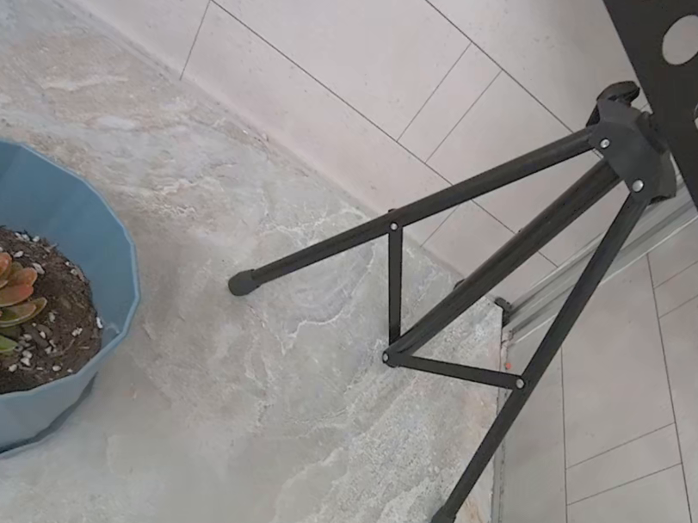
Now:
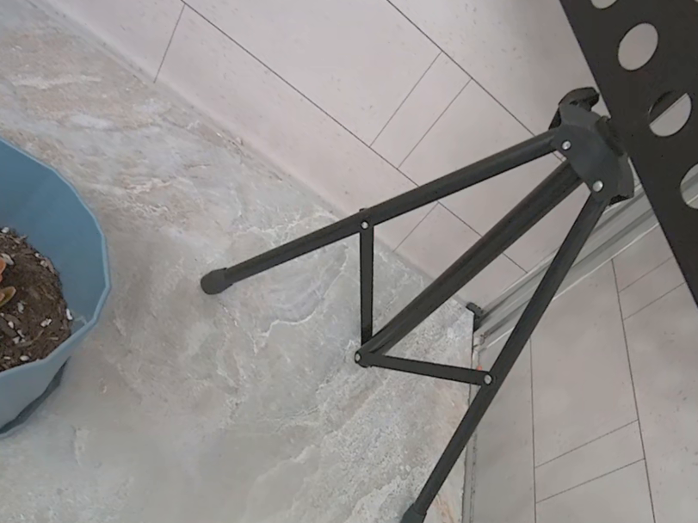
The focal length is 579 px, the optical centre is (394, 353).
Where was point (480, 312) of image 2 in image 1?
[509, 307]
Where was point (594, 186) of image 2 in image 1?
[633, 185]
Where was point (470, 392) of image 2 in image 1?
[501, 394]
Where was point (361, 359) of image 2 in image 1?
[389, 359]
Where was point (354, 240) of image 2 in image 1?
[382, 240]
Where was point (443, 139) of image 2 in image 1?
[472, 133]
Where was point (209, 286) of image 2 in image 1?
[237, 288]
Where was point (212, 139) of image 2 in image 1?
[238, 137]
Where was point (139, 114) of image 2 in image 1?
[166, 114]
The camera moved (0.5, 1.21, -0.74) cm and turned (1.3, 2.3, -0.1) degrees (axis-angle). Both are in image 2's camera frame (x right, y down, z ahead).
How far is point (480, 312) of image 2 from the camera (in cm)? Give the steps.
Same point in image 1: (509, 307)
Lens distortion: small
With the camera's turn undone = (509, 307) rotated by (-1.3, -2.3, 0.1) degrees = (485, 321)
Disparity in y = 321 − 312 = 9 px, too small to triangulate
Depth ≈ 75.2 cm
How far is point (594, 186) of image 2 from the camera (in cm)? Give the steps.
Same point in image 1: (633, 185)
Lens distortion: small, but non-square pixels can throw off triangulation
Depth ≈ 36.9 cm
